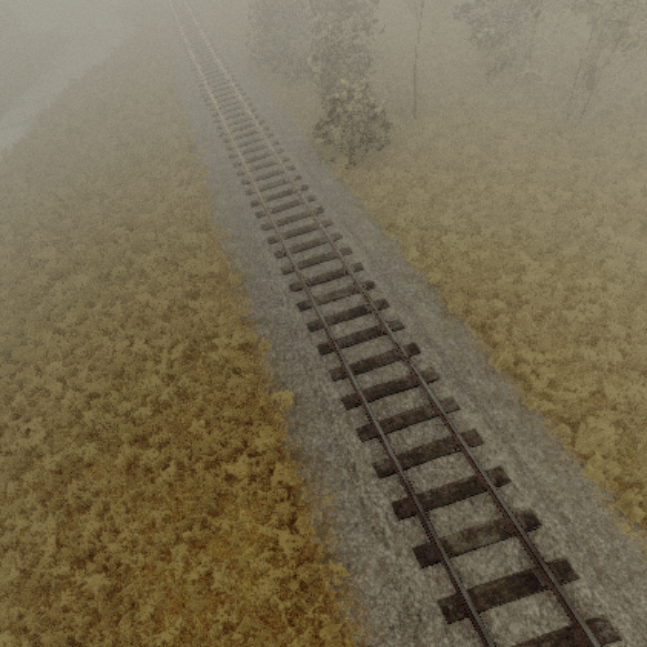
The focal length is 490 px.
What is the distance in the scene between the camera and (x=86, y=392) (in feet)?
47.5

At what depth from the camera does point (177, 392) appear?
1443cm

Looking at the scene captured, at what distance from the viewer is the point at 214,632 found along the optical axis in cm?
964

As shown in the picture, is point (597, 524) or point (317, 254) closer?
point (597, 524)

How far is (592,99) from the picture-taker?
22880 millimetres

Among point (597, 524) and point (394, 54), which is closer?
point (597, 524)

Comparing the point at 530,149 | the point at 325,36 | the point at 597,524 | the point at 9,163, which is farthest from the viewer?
the point at 9,163

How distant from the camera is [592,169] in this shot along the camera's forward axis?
19.5 m

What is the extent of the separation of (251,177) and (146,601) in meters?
16.9

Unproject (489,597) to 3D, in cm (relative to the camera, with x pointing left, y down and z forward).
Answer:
(-292, 494, 937)

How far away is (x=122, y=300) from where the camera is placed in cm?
1779

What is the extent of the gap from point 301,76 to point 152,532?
2706 centimetres

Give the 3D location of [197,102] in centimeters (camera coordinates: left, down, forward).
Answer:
(804, -1395, 3020)

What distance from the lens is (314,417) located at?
12.7 meters

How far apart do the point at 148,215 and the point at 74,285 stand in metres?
4.63

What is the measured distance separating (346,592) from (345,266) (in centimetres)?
982

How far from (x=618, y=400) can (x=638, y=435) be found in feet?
2.84

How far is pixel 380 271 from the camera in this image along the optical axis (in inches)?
646

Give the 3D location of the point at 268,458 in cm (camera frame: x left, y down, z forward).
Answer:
(143, 335, 1211)

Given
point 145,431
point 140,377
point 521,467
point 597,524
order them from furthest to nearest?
1. point 140,377
2. point 145,431
3. point 521,467
4. point 597,524

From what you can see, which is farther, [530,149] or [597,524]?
[530,149]

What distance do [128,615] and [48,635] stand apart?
5.28 ft
